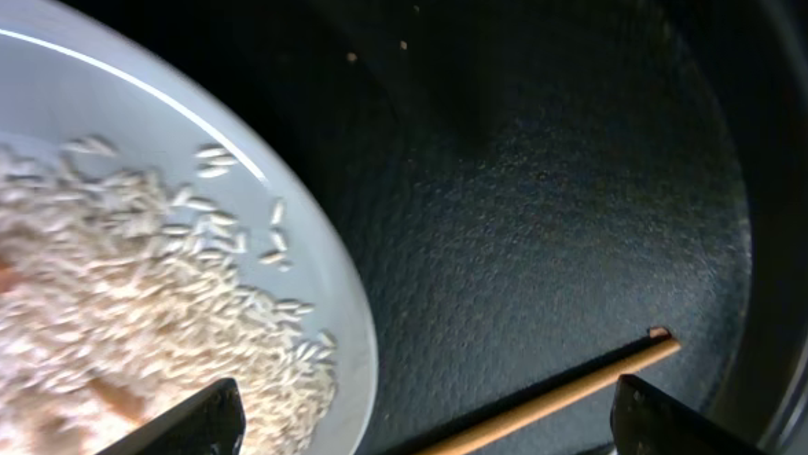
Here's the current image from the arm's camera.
Q: The plate at (80,84): how far in front of the fingers, along the direction the hand points? I need it in centimetres.
A: around 3.4 cm
Q: I'm trying to aim at the plate at (80,84) — tell me the sideways and up/down shift. I need it in centimetres.
A: 7.8 cm to the left and 6.0 cm up
